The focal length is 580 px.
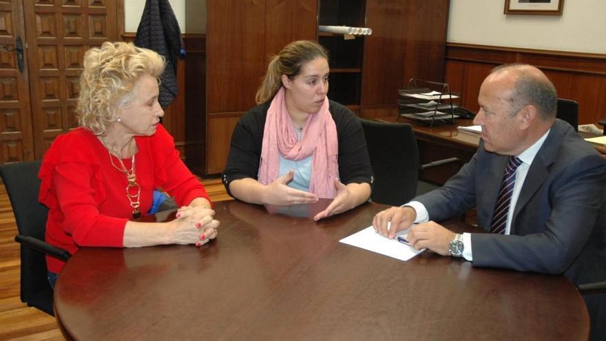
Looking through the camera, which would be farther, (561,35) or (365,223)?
(561,35)

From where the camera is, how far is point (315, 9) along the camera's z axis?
520 centimetres

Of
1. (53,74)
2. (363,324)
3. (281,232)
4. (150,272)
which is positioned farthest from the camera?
(53,74)

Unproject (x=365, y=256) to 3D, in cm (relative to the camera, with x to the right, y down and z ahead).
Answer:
(17, 24, 162)

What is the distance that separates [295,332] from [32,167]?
48.2 inches

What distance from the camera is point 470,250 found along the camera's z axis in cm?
159

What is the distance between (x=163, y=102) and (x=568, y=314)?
12.7 feet

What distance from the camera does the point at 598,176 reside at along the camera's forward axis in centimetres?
164

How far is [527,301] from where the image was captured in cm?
138

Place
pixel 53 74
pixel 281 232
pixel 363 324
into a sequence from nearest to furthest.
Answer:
pixel 363 324, pixel 281 232, pixel 53 74

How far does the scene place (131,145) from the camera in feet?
6.54

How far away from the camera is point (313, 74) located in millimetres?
2461

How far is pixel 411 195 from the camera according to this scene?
2.79 metres

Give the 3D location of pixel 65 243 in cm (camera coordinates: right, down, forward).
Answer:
(-80, 24, 193)

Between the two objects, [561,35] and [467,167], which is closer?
[467,167]

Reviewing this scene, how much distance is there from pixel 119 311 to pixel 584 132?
2880 millimetres

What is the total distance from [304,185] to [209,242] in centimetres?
89

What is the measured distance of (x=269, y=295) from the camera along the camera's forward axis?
1.36 meters

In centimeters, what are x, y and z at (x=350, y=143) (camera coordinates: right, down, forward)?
(20, -12, 249)

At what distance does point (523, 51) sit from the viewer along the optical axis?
5.36 m

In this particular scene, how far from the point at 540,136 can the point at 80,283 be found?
4.58 ft

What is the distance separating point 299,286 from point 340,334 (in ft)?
0.78

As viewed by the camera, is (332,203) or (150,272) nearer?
(150,272)
